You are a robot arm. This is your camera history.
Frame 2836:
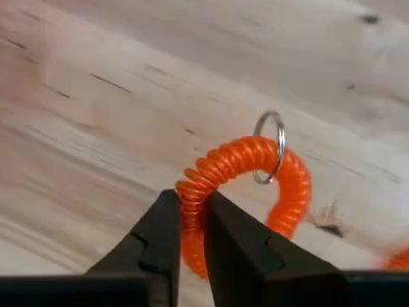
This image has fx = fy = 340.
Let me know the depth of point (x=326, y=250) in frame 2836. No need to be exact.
The distance from the camera to point (x=326, y=250) in frame 2836 comes out to 174 mm.
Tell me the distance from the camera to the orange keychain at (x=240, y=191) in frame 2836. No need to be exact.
The picture puts the orange keychain at (x=240, y=191) in frame 2836 at a depth of 166 mm.
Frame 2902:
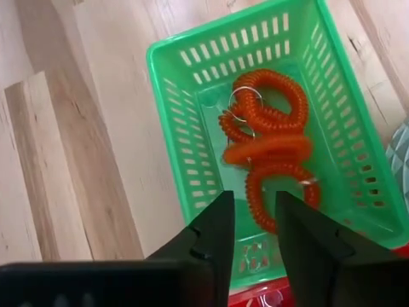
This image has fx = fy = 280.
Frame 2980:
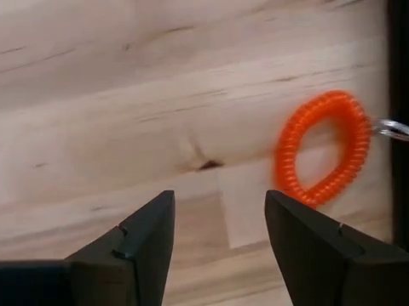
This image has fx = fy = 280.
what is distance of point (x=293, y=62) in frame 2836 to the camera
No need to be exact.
The estimated depth of point (x=293, y=62) in frame 2836 from the camera is 151 mm.
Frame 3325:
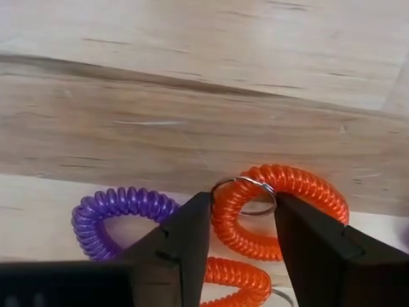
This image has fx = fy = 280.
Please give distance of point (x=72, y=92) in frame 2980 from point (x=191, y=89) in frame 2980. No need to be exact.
A straight line from point (x=72, y=92) in frame 2980 to point (x=191, y=89) in frame 2980 would be 59 mm long.
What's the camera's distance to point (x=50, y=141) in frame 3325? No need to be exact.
By my estimate, point (x=50, y=141) in frame 3325 is 111 mm from the camera.
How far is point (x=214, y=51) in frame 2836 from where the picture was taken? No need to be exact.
The distance from the camera to point (x=214, y=51) in frame 2836 is 151 mm.
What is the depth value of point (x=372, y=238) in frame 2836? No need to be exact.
Along the camera's viewing axis, point (x=372, y=238) in frame 2836 is 172 mm out.
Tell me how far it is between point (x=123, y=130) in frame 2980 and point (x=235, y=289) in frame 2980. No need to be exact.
The actual distance between point (x=123, y=130) in frame 2980 and point (x=235, y=289) in frame 2980 is close to 120 mm.
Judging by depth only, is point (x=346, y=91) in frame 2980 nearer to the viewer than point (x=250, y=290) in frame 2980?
yes
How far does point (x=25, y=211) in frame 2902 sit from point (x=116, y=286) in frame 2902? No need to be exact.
The real-world distance between point (x=116, y=286) in frame 2902 and point (x=25, y=211) in frame 2902 is approximately 267 mm.
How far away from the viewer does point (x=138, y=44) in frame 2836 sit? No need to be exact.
Point (x=138, y=44) in frame 2836 is at a depth of 150 mm.
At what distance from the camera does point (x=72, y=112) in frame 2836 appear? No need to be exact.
From the lens, point (x=72, y=112) in frame 2836 is about 159 mm away.
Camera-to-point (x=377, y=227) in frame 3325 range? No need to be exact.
Relative to the camera, point (x=377, y=227) in frame 3325 sits at a depth of 129 mm.
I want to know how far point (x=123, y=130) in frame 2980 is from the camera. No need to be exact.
The picture puts point (x=123, y=130) in frame 2980 at a depth of 138 mm.
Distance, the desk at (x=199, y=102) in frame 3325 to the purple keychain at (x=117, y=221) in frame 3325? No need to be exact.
A straight line from the desk at (x=199, y=102) in frame 3325 to the purple keychain at (x=117, y=221) in frame 3325 would be 63 mm long.
